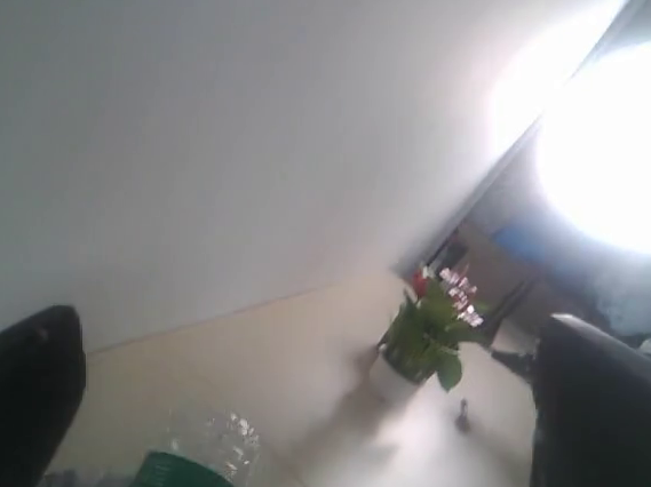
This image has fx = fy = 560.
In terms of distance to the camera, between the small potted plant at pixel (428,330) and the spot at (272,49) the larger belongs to the small potted plant at pixel (428,330).
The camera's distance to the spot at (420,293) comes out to 125.8 cm.
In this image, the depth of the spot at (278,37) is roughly 64.0 cm.
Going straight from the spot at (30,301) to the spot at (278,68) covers 38.8 cm.
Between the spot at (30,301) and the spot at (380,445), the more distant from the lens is the spot at (380,445).
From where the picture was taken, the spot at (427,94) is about 105.0 cm away.
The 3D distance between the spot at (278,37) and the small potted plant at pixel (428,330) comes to 73.8 cm.
